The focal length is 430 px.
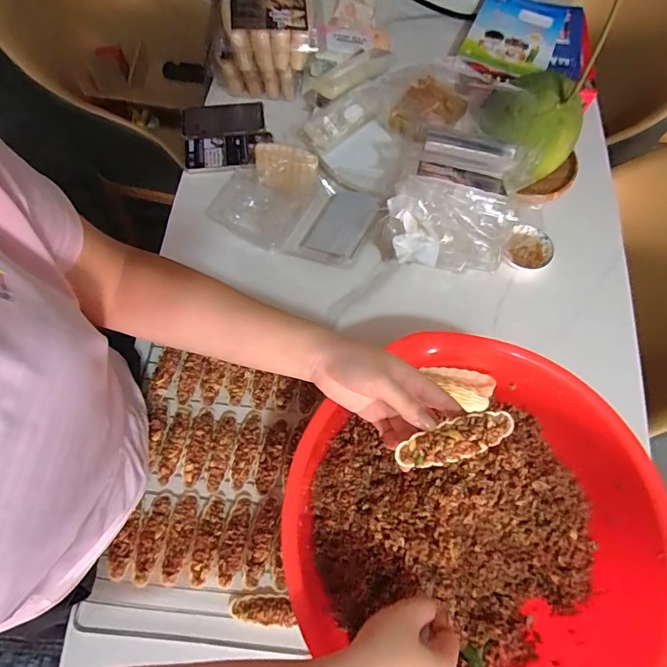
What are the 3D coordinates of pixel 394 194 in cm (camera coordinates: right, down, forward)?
(9.5, -21.7, 66.3)

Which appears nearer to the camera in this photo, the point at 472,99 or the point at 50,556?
the point at 50,556

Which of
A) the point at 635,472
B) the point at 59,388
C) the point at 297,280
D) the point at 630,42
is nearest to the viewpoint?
the point at 59,388

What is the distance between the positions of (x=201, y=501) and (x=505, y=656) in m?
0.398

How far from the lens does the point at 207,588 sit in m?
0.538

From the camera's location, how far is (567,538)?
1.523 ft

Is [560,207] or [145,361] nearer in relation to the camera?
[145,361]

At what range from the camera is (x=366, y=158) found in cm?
76.3

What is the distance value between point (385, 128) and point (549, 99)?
27.4cm

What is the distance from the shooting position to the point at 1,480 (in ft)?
0.769

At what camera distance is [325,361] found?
1.274 ft

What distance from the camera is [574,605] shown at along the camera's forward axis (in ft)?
1.576

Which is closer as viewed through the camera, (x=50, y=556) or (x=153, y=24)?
(x=50, y=556)

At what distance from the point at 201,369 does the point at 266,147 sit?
401mm

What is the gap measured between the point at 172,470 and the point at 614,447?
21.32 inches

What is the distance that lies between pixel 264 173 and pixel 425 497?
596 mm

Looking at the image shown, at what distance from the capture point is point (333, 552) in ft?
1.506

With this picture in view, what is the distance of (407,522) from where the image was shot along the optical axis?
1.450 ft

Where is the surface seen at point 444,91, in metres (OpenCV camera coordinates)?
(0.206, -0.448, 0.788)

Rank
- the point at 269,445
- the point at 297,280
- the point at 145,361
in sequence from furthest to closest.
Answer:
the point at 297,280, the point at 145,361, the point at 269,445

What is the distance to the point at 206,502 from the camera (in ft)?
1.886

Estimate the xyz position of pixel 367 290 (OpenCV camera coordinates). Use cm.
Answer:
(5.9, -7.5, 73.6)

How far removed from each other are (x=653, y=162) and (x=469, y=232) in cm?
55.5
